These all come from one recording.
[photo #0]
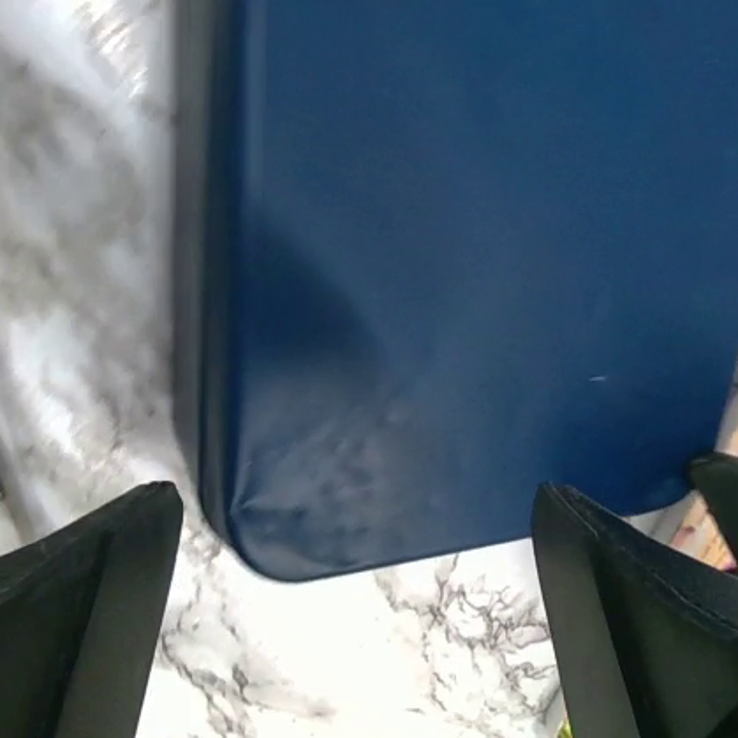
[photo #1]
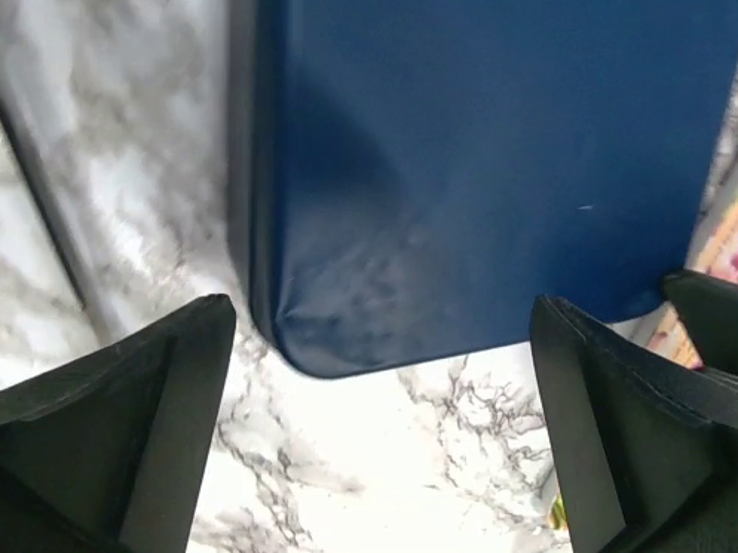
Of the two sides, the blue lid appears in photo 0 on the right.
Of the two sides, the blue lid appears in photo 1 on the right.
